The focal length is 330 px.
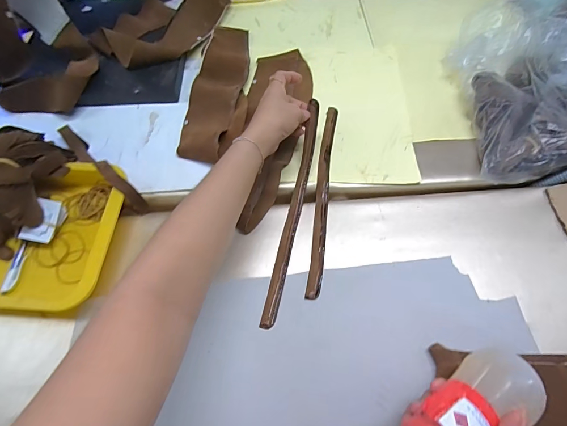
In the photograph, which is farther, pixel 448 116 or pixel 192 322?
pixel 448 116

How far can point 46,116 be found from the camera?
56.8 centimetres

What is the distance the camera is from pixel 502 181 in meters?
0.469

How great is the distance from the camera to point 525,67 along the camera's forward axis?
52.1cm

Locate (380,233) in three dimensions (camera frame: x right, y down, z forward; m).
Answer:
(0.133, 0.029, 0.452)

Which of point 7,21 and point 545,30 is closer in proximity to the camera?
point 7,21

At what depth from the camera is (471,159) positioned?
50.1 centimetres

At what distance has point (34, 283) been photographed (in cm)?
43.9

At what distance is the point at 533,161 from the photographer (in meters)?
0.451

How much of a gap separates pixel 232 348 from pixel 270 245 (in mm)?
137

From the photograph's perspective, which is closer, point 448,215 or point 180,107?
point 448,215

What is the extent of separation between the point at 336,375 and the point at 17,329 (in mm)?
385

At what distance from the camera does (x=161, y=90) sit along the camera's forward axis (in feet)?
1.875

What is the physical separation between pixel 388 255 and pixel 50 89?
0.592 metres

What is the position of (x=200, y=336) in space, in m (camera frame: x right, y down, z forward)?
(-0.094, 0.139, 0.382)

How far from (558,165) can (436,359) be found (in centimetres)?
32.6

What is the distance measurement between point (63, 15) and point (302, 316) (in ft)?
1.977

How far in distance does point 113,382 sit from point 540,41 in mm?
719

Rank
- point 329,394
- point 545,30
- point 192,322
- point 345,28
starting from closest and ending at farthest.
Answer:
point 192,322
point 329,394
point 545,30
point 345,28

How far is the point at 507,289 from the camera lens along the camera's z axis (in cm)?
40.8

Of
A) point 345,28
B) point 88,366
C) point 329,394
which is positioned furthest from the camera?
point 345,28

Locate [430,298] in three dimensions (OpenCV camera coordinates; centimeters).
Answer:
(17.9, 10.3, 40.1)

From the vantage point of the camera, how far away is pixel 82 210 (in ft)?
1.570
